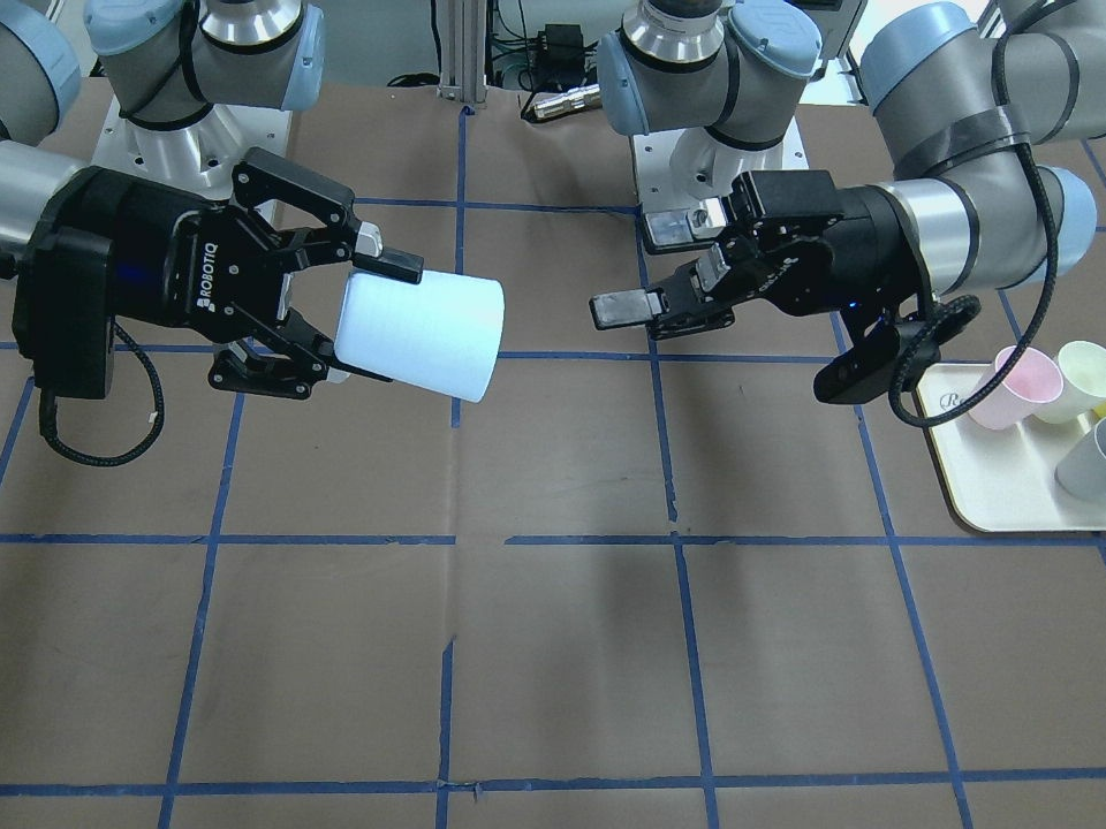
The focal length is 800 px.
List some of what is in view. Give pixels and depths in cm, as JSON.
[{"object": "pale green plastic cup", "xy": [1089, 374], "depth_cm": 93.2}, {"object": "aluminium frame post", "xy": [463, 23], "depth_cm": 109.4}]
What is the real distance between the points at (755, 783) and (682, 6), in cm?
77.7
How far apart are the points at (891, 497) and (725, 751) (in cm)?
34.8
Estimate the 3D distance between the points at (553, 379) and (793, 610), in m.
0.368
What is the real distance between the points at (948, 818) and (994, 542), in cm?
29.8
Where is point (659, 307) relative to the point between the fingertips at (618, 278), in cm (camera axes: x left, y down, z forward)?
-3.3, 1.0, 5.3
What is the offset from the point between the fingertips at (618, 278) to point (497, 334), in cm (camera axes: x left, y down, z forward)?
6.9, 3.4, -1.8
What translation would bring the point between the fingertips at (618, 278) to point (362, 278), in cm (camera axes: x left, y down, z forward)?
14.1, 0.4, -2.4
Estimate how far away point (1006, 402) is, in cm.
89.0
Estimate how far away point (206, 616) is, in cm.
79.8
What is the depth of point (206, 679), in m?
0.769
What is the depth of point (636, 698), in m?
0.777
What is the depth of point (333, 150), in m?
1.137
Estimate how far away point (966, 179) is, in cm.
49.8
